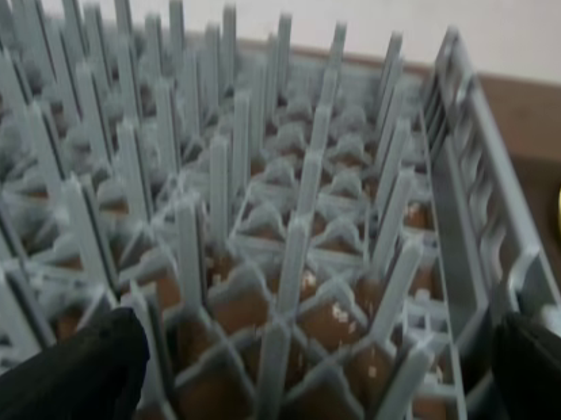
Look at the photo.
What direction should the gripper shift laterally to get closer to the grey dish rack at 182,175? left
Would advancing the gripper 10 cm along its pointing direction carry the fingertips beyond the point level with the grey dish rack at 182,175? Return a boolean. false
